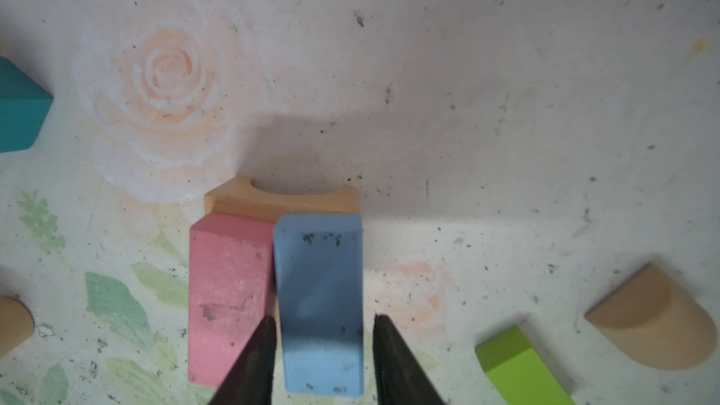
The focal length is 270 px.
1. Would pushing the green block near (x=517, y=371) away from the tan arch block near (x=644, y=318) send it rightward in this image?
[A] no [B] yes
A
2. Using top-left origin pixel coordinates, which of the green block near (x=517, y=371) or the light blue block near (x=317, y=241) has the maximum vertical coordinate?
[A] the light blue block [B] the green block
B
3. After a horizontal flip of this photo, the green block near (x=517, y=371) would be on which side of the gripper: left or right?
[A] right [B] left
B
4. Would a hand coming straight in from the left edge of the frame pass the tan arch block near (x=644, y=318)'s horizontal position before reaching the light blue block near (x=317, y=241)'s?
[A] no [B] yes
A
